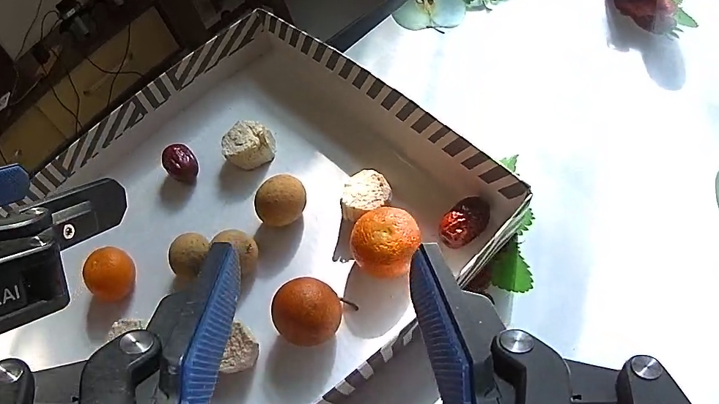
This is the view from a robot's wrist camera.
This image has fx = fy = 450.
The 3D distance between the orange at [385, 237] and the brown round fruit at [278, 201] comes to 6.1 cm.
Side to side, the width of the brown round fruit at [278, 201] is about 2.7 cm.
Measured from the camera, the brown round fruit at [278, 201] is 23.0 cm away.
